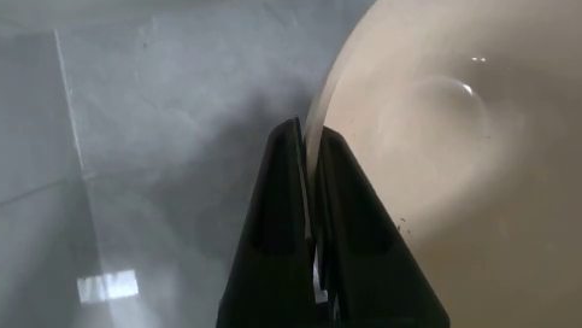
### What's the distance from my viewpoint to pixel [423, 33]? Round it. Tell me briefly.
Pixel [423, 33] lies at roughly 14 cm from the camera.

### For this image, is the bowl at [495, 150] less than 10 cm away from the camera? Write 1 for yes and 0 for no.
0

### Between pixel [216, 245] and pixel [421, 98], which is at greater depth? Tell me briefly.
In this photo, of pixel [216, 245] and pixel [421, 98], the more distant one is pixel [216, 245].

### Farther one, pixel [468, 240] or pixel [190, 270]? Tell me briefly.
Of pixel [468, 240] and pixel [190, 270], the one with the larger depth is pixel [190, 270].

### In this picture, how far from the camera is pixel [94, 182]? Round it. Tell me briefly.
Pixel [94, 182] has a depth from the camera of 65 cm.

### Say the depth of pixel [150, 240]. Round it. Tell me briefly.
The distance between the lens and pixel [150, 240] is 67 cm.

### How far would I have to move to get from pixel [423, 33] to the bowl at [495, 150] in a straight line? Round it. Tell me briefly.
Taking depth into account, pixel [423, 33] and the bowl at [495, 150] are 6 cm apart.

